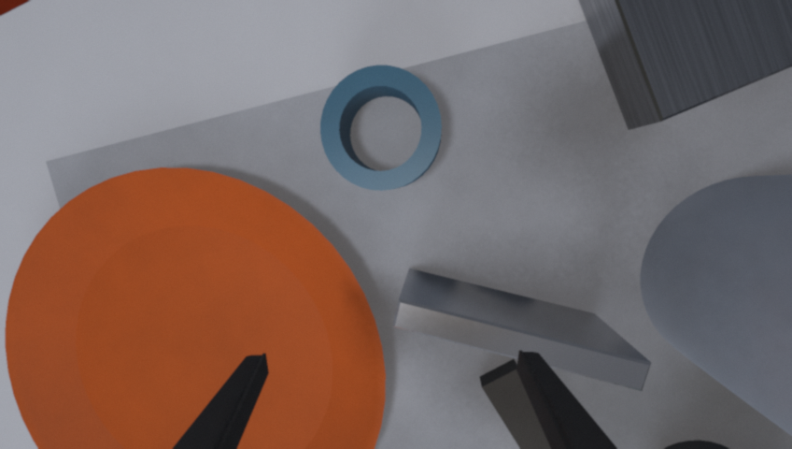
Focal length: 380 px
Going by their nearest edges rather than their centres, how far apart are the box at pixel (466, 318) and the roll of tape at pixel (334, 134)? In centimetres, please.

About 3.6 cm.

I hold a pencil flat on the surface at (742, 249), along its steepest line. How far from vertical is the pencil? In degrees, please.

About 0 deg.

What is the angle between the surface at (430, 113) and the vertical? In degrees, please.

About 90 deg.

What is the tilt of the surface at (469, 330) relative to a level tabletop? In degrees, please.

About 0 deg.

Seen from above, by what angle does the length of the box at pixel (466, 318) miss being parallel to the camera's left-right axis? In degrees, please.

About 13 deg.

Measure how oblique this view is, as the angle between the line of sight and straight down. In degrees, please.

About 9 deg.

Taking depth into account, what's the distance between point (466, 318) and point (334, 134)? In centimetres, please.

About 8.4 cm.

